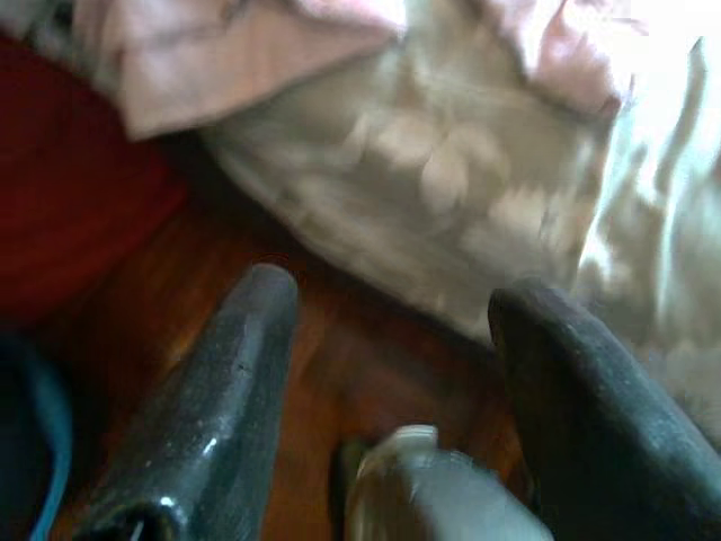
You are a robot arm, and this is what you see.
So which is further, the spot at pixel (x=536, y=476) or the spot at pixel (x=681, y=207)? Format: JSON
Answer:
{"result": "spot at pixel (x=681, y=207)"}
So which is further, the spot at pixel (x=350, y=163) or the spot at pixel (x=133, y=40)? Format: JSON
Answer:
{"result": "spot at pixel (x=350, y=163)"}
How far away from the viewer does the spot at pixel (x=300, y=43) sit? In mm, please. Format: JSON
Answer:
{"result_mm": 251}
Report the depth value at the spot at pixel (x=429, y=120). In mm, please. Format: JSON
Answer:
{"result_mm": 270}
What's the as-the-crow-flies distance from the spot at pixel (x=300, y=43) to the spot at pixel (x=350, y=163)? In mm, please. Format: JSON
Answer:
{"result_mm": 78}
I need the actual distance from the spot at pixel (x=133, y=40) to the spot at pixel (x=443, y=103), not the on-screen one. In mm, please. Format: JSON
Answer:
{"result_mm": 173}
